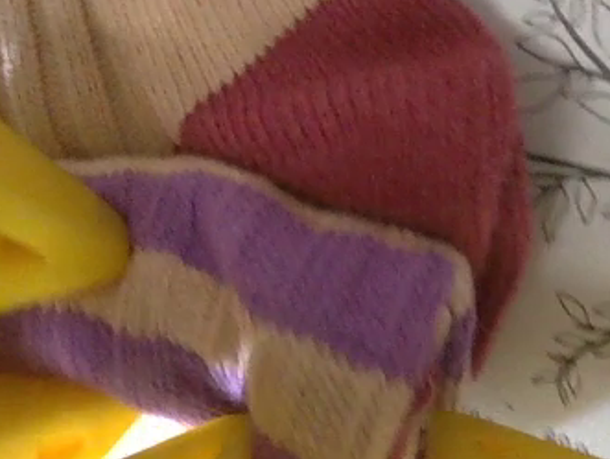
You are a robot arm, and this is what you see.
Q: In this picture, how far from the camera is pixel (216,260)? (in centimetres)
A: Pixel (216,260) sits about 8.6 cm away.
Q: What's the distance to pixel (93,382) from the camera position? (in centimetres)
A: Close to 8.8 cm.
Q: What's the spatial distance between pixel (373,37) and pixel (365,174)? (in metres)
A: Around 0.017 m, point to point.
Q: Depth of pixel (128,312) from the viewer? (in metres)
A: Depth: 0.087 m.
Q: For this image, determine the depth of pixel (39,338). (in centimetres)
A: 8.9 cm, roughly.
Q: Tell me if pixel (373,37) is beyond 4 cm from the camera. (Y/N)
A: Y
